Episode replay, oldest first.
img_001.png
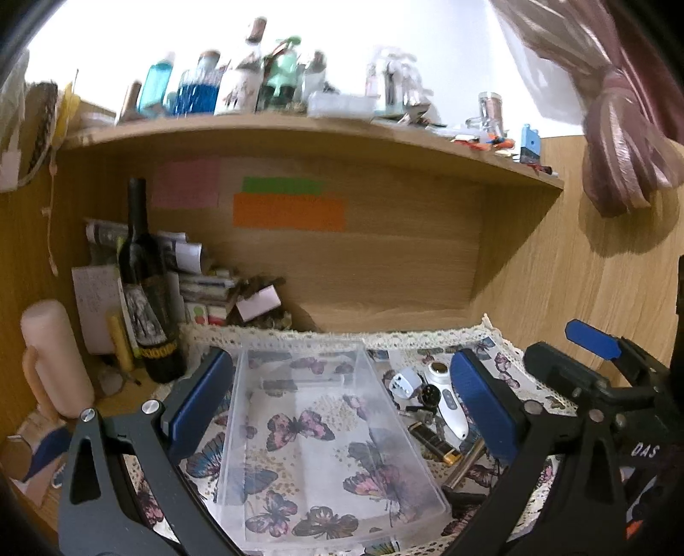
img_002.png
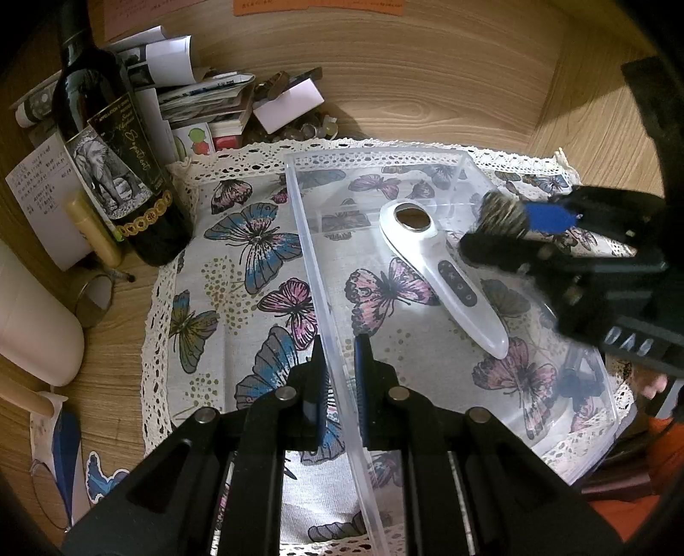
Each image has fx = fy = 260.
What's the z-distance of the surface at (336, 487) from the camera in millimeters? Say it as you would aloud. One hundred twenty millimetres
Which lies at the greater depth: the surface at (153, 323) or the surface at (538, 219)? The surface at (153, 323)
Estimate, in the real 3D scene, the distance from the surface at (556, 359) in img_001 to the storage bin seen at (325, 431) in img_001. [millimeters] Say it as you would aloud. Two hundred sixty-three millimetres
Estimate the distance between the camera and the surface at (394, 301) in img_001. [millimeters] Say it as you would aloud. Five hundred forty-five millimetres
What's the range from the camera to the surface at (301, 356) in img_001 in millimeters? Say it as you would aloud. Three hundred thirty-five millimetres
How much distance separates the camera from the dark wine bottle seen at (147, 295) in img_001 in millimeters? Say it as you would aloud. Two hundred sixty-eight millimetres
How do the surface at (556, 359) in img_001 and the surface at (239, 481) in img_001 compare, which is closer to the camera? The surface at (556, 359) in img_001
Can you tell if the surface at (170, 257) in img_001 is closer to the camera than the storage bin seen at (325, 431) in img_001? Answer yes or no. No
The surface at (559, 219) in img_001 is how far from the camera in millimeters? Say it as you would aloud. Three hundred seventeen millimetres
